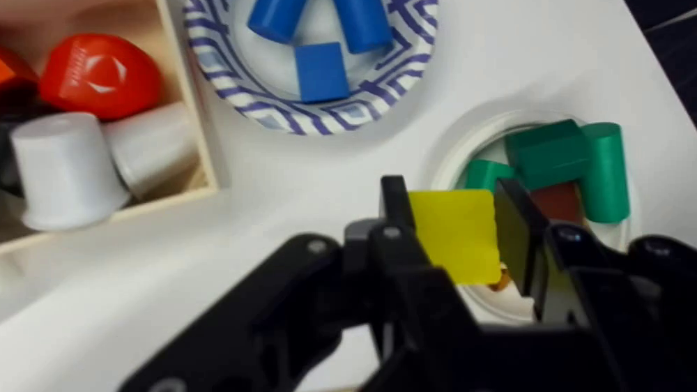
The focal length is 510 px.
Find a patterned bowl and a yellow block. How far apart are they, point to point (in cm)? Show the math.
Patterned bowl: pixel (248, 66), depth ≈ 33.3 cm
Yellow block: pixel (452, 213), depth ≈ 17.5 cm
Difference in the image plane ≈ 12.9 cm
Depth difference = 33.3 − 17.5 = 15.8 cm
Straight-line distance = √(difference in the image plane² + depth difference²) = √(12.9² + 15.8²) = 20.4 cm
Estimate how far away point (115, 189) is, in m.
0.257
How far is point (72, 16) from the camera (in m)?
0.313
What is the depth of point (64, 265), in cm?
32.0
